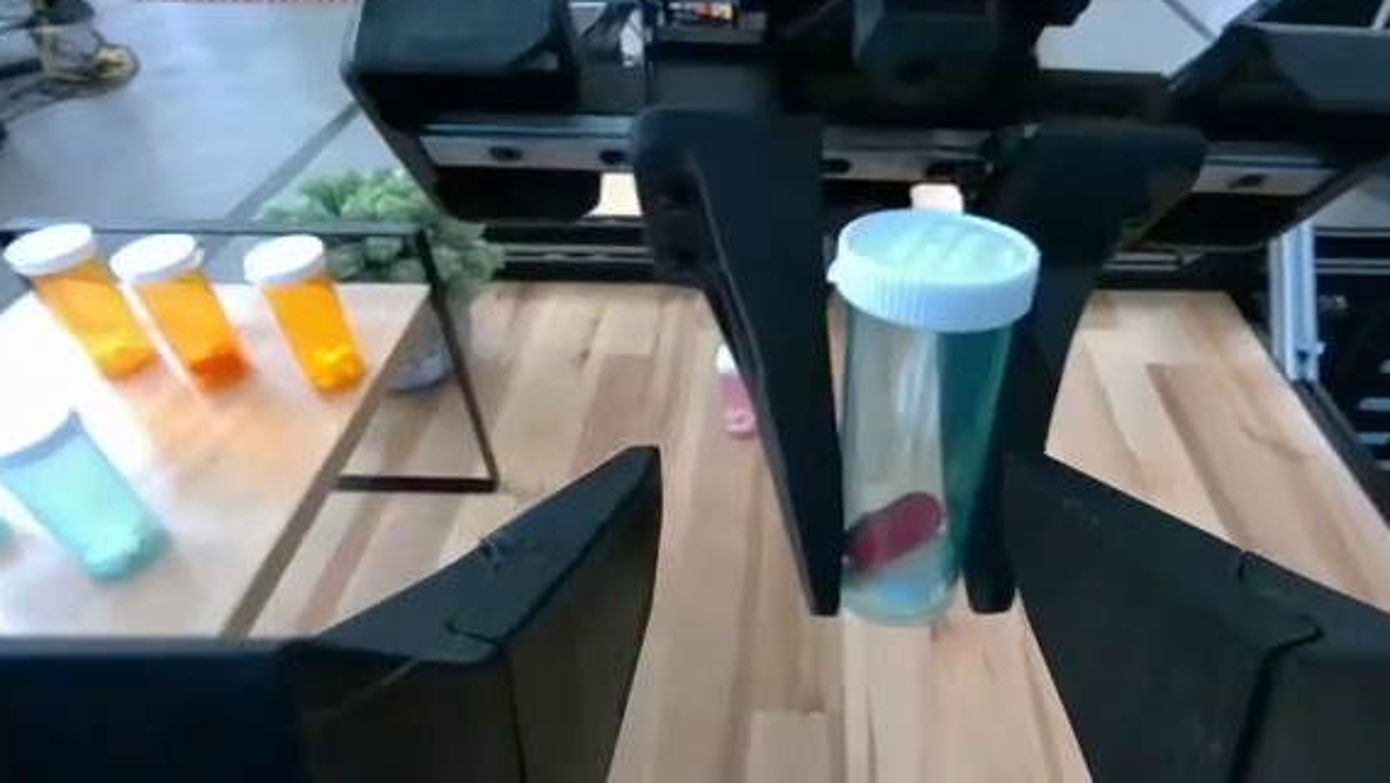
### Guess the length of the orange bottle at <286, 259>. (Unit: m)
About 0.065 m.

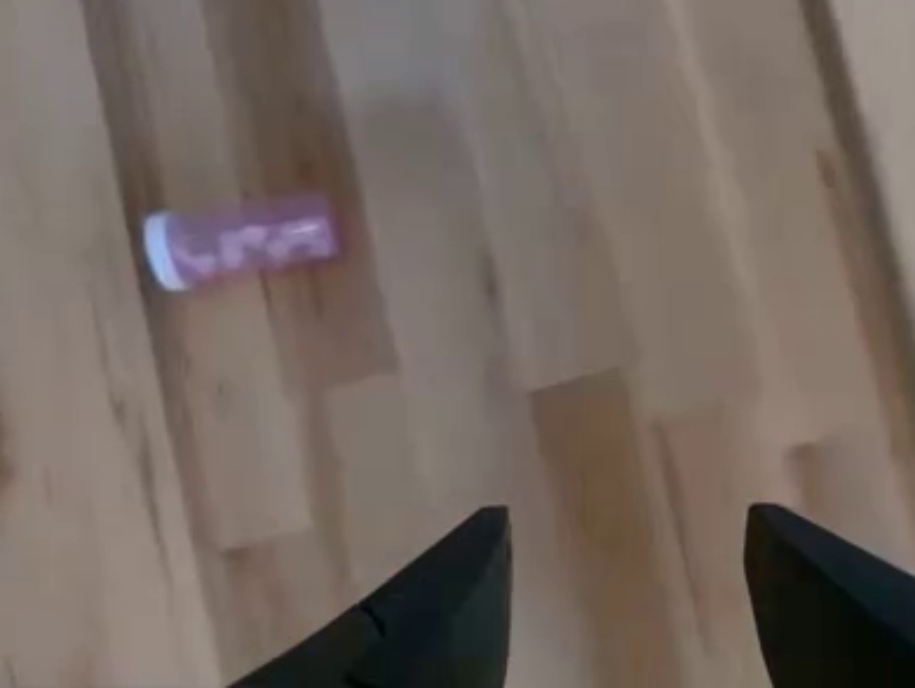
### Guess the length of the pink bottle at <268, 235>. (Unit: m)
About 0.065 m.

